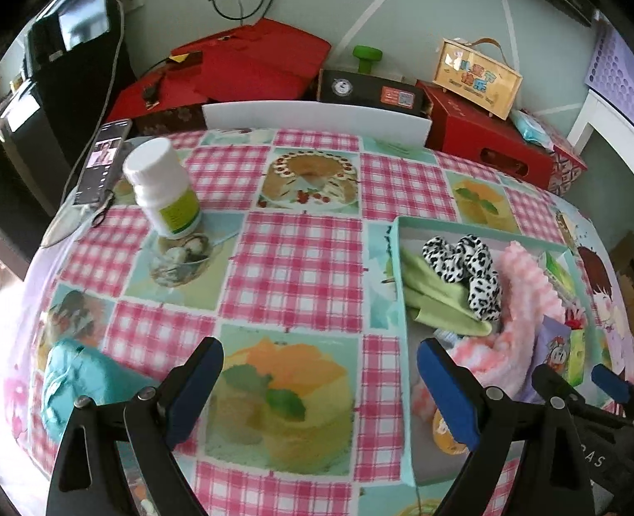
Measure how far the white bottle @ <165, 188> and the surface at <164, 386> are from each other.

Around 7.2 in.

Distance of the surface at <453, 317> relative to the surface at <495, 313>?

Around 1.4 in.

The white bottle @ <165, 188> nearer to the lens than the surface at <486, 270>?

No

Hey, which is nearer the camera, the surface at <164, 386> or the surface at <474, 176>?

The surface at <164, 386> is the nearer one.

